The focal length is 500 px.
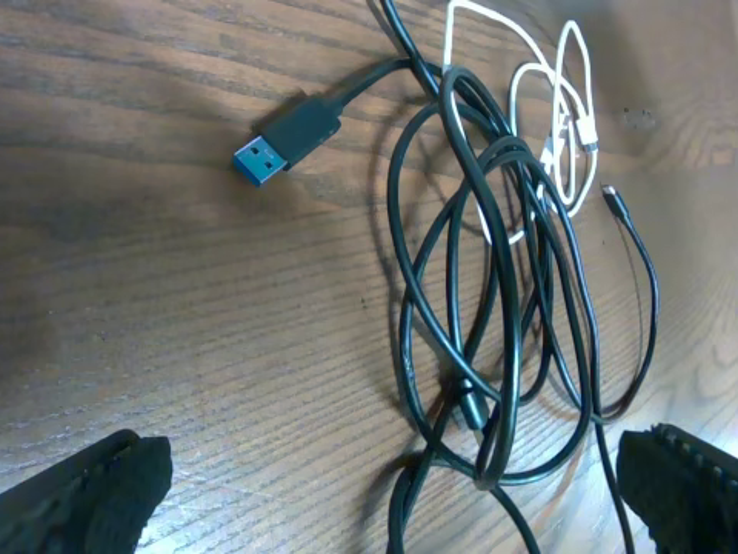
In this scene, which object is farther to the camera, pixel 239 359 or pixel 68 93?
pixel 239 359

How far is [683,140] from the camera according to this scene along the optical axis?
49.1 centimetres

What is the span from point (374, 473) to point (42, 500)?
131mm

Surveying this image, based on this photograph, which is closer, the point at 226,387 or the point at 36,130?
the point at 36,130

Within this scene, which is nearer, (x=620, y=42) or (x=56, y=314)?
(x=56, y=314)

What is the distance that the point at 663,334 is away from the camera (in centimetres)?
39.5

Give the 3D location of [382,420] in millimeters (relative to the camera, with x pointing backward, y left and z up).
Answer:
(-188, -5, -54)

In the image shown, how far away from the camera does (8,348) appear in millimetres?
118

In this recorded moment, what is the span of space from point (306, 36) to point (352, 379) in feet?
0.418

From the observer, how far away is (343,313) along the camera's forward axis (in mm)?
183

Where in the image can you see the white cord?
(574, 93)

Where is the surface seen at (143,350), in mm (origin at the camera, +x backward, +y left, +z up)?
(-137, 60, -20)

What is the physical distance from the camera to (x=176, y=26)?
0.501 ft

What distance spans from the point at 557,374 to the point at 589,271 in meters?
0.080

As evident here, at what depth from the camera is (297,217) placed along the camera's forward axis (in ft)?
0.571

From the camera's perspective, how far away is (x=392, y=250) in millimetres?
202

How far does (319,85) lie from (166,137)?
0.210 ft

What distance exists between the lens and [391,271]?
200mm
